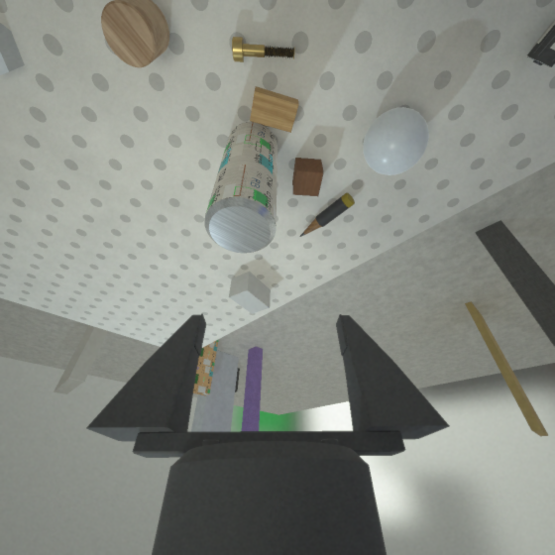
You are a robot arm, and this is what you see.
What's the as-the-crow-flies distance from the bolt near x=258, y=51 to the box near x=250, y=292? I need it in millimetres. Tell me briefly.
Answer: I get 295 millimeters.
The marker near x=330, y=213: how much farther than the ball near x=395, y=141? I need it in millimetres. Tell me briefly.
Answer: 103 millimeters.
Measure the straight-line distance from the cylinder near x=135, y=31 to the marker near x=330, y=213. I need it in millimetres. Tell me briefly.
Answer: Approximately 235 millimeters.
Can you tell how far the cylinder near x=135, y=31 is from the camera? I need it in millimetres. Tell me briefly.
Answer: Estimated at 173 millimeters.
Is distance camera to point x=149, y=255 smaller than 200 millimeters? True or false?
Answer: False
